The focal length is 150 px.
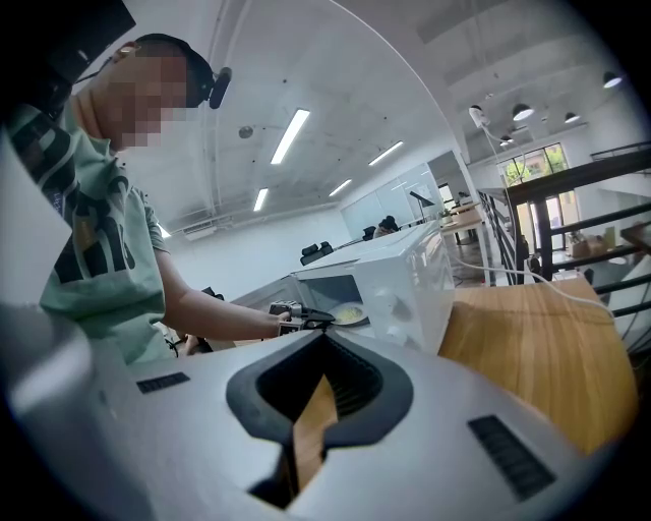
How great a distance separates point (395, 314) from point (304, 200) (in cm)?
624.0

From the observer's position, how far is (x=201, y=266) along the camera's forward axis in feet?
13.584

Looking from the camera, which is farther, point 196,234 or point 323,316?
point 196,234

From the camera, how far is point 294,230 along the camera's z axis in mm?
5941

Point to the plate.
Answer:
[350,314]

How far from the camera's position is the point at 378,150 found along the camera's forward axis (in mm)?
4785

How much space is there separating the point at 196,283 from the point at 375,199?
6.713m

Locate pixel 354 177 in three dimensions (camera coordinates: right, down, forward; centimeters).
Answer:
(107.8, -313.7, 564.3)

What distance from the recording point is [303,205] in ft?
19.263

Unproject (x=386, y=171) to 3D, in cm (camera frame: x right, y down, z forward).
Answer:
(205.1, -298.1, 477.9)

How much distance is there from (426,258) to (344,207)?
6438 mm

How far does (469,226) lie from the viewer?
1.154 m

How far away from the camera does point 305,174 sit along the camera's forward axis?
16.453ft

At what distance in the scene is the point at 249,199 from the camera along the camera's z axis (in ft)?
15.664

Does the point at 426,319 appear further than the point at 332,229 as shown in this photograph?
No

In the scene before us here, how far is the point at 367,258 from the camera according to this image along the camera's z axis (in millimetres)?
263

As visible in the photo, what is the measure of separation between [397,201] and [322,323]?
5.398 m

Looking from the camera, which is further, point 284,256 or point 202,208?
point 284,256
